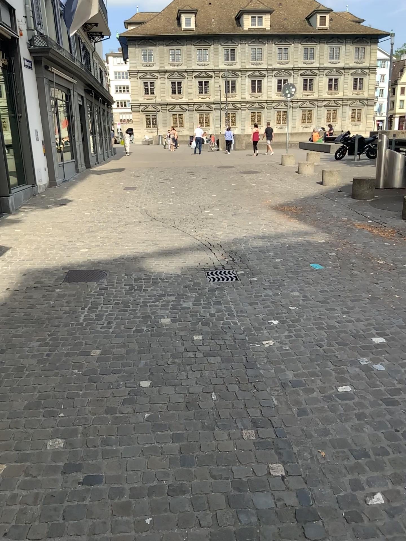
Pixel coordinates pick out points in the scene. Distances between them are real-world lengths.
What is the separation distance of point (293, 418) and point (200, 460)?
0.67 m

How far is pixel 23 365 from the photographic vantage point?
331 cm

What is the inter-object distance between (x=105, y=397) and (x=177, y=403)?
1.56 feet

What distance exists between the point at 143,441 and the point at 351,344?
191cm

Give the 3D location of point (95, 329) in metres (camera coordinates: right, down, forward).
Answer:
(-0.94, 0.57, 3.95)

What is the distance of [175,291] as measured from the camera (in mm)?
4965

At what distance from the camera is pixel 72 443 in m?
2.46

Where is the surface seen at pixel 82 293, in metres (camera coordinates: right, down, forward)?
(-1.29, 0.31, 4.86)

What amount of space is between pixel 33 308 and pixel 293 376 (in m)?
2.64

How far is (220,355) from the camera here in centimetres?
352

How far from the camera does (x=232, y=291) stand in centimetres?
497

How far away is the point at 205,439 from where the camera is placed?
99.1 inches

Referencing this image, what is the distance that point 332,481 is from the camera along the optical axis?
2191mm

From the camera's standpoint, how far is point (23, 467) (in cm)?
228

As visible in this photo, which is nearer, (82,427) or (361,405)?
(82,427)

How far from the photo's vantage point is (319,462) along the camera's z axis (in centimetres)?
232

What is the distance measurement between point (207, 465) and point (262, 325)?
1.89 m

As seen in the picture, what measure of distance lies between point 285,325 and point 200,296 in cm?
112

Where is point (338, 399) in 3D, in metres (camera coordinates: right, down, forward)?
(0.87, 0.86, 2.87)
